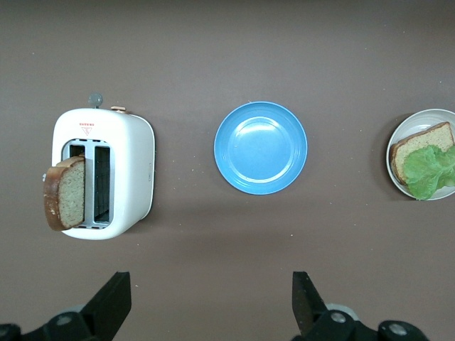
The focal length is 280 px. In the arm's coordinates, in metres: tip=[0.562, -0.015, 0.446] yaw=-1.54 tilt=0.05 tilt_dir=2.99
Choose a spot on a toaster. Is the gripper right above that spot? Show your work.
Toaster: at (114, 138)
Going straight down, the gripper lands at: (227, 175)
Error right in the image ~ -0.178 m
Error up in the image ~ 0.085 m
Image right, in the arm's axes = (cos(yaw), sin(yaw)) = (cos(-1.54), sin(-1.54)) = (0.031, -1.000)
Image up, in the arm's axes = (-sin(yaw), cos(yaw)) = (1.000, 0.031)
Move = error right * image right + error up * image up = -0.178 * (0.031, -1.000) + 0.085 * (1.000, 0.031) = (0.079, 0.181) m
New position = tip + move = (0.562, -0.015) + (0.079, 0.181) = (0.641, 0.166) m
Length of the move = sqrt(0.079**2 + 0.181**2) = 0.197 m
Lined up (within 0.02 m)? 0.197 >= 0.02, so no
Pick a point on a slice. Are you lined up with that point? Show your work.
Slice: at (65, 177)
Going straight down, the gripper lands at: (227, 175)
Error right in the image ~ -0.231 m
Error up in the image ~ 0.029 m
Image right, in the arm's axes = (cos(yaw), sin(yaw)) = (cos(-1.54), sin(-1.54)) = (0.031, -1.000)
Image up, in the arm's axes = (-sin(yaw), cos(yaw)) = (1.000, 0.031)
Move = error right * image right + error up * image up = -0.231 * (0.031, -1.000) + 0.029 * (1.000, 0.031) = (0.022, 0.232) m
New position = tip + move = (0.562, -0.015) + (0.022, 0.232) = (0.584, 0.217) m
Length of the move = sqrt(0.022**2 + 0.232**2) = 0.233 m
Lined up (within 0.02 m)? 0.233 >= 0.02, so no
